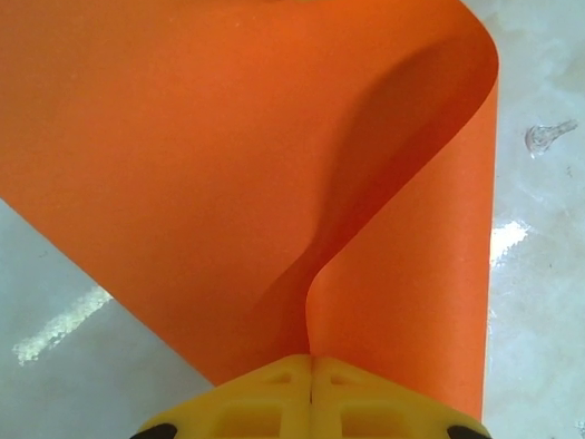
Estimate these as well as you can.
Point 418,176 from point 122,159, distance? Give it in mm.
63
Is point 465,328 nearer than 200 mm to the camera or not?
yes
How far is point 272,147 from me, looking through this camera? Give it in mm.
95
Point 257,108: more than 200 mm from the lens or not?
no
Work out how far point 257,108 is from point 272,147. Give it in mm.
9
